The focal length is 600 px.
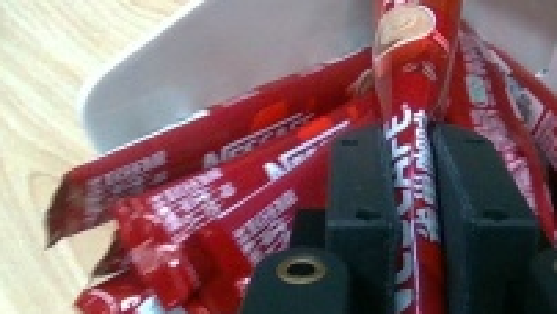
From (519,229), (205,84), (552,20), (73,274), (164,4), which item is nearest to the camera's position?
(519,229)

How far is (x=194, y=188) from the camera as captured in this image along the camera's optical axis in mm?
140

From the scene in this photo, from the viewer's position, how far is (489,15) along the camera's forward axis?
0.199m

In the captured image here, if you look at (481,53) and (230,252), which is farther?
(481,53)

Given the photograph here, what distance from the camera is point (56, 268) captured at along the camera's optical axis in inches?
9.28

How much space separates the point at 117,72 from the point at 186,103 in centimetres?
2.2

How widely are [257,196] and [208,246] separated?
0.059 ft

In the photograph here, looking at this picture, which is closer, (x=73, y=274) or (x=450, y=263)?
(x=450, y=263)

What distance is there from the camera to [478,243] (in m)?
0.074

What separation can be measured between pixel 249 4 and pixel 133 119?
0.040m

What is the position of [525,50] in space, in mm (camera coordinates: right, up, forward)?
(84, 36, 196)

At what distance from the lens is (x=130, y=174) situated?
13.8cm

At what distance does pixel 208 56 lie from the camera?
0.491 feet

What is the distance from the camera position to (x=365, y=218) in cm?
8.0

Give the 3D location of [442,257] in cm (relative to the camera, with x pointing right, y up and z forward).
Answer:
(2.5, -1.5, 8.9)

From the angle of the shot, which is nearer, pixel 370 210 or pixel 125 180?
pixel 370 210

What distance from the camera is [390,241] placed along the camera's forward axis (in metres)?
0.077

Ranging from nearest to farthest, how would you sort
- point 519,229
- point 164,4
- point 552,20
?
point 519,229, point 552,20, point 164,4

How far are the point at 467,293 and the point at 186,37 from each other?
9.2 centimetres

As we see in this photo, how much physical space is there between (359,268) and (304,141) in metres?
0.083

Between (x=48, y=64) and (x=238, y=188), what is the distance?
0.654ft

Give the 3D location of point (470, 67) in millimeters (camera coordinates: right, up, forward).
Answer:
(58, 27, 176)

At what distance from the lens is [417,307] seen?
0.084 meters
